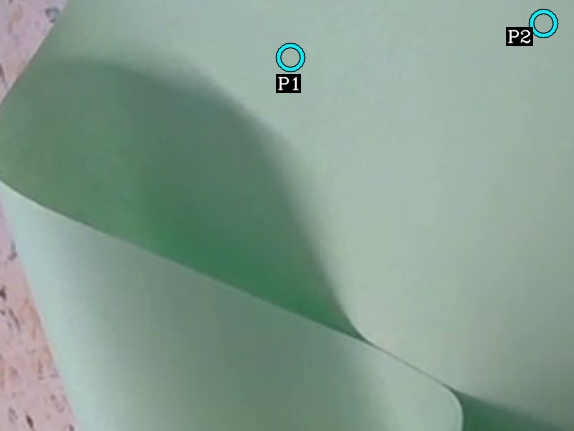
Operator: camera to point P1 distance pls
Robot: 4.1 inches
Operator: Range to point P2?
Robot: 3.2 inches
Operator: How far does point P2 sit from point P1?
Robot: 1.3 inches
